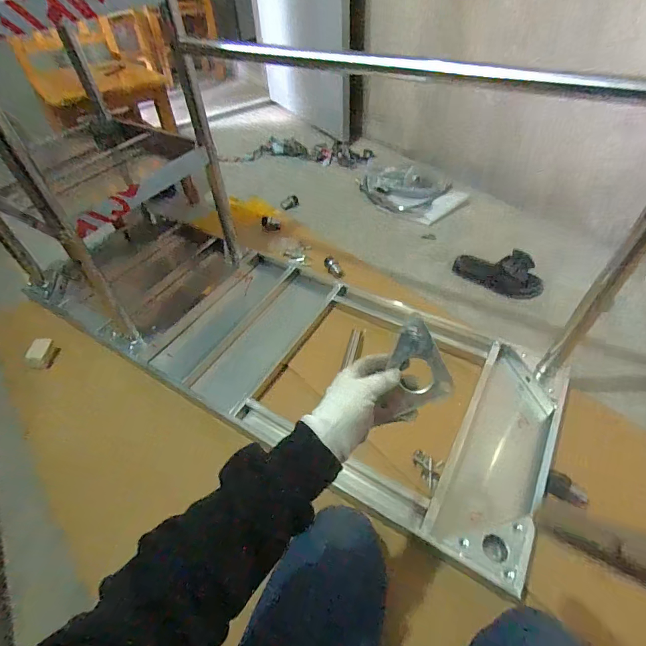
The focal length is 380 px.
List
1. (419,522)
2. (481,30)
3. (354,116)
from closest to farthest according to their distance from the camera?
(419,522) < (481,30) < (354,116)

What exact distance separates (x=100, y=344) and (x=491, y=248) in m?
1.169

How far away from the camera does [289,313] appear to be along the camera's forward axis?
99.7 centimetres

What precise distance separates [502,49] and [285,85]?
1292 mm

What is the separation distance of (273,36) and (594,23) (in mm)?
1583

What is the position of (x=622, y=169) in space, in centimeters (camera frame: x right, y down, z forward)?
(81.2, -41.6, 102.0)

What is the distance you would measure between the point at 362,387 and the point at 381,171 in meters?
1.287

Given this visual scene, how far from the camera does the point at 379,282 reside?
1.076 metres

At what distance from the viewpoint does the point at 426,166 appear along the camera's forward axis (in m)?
1.450

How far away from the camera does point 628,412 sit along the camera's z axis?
0.807 metres

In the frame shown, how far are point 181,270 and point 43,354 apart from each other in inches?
15.77

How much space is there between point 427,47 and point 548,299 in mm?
1024

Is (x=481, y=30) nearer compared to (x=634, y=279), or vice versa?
(x=634, y=279)

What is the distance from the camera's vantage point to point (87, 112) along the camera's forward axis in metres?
1.019

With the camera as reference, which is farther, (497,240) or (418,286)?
(497,240)

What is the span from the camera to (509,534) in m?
0.621

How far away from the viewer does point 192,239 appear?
136.2 cm

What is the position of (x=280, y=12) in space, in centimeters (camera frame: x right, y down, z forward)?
(-21.7, -158.8, 192.3)

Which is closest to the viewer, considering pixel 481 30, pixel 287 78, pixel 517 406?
pixel 517 406

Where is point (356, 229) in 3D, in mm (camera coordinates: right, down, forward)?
(111, -312, 1257)

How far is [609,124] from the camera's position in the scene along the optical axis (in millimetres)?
1029

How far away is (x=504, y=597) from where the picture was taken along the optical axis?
0.555 m

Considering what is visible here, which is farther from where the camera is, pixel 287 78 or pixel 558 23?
pixel 287 78
